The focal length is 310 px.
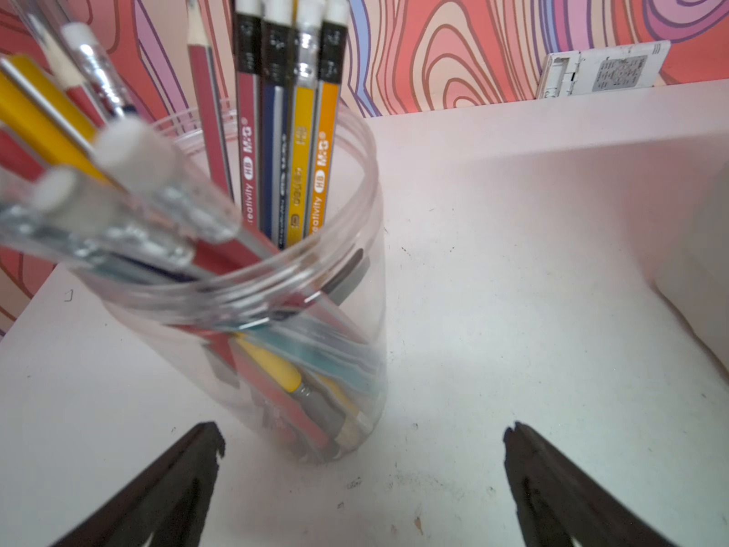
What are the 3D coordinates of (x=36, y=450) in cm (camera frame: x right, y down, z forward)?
(-19.6, 9.9, 17.9)

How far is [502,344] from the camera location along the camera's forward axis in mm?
203

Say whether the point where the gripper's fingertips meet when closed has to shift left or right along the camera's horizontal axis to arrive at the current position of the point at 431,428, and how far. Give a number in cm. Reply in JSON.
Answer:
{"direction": "right", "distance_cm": 4.0}

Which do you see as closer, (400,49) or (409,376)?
(409,376)

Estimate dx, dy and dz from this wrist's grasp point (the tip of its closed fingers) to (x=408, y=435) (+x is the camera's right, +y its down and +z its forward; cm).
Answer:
(2.7, 3.6, 7.8)

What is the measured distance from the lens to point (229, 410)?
18.1cm

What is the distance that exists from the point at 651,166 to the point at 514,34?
22.2 centimetres

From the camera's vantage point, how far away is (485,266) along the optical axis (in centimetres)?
24.3

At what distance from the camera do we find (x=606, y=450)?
165mm

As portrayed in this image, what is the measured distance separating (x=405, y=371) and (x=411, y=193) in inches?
6.79

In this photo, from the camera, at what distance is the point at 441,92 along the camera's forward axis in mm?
427

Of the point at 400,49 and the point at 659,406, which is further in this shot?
the point at 400,49

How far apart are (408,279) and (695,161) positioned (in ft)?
1.051

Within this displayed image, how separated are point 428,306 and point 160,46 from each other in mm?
428

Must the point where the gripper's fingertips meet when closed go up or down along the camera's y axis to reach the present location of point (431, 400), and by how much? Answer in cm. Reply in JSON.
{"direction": "down", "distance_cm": 2.2}

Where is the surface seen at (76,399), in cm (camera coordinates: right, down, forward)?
(-18.8, 7.7, 19.7)

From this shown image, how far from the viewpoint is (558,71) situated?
1.363 ft

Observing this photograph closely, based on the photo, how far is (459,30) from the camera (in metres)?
0.379

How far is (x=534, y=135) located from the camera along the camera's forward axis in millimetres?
357

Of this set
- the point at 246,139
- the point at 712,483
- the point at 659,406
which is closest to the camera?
the point at 246,139

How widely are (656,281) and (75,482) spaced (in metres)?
0.383

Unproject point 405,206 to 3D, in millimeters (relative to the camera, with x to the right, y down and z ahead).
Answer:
(39, -60, 293)

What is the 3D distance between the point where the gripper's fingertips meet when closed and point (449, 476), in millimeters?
94

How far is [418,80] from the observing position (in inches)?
16.27

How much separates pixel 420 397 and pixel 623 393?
0.116m

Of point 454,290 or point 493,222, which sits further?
point 493,222

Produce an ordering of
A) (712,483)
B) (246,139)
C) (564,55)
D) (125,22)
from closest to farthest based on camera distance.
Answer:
1. (246,139)
2. (712,483)
3. (125,22)
4. (564,55)
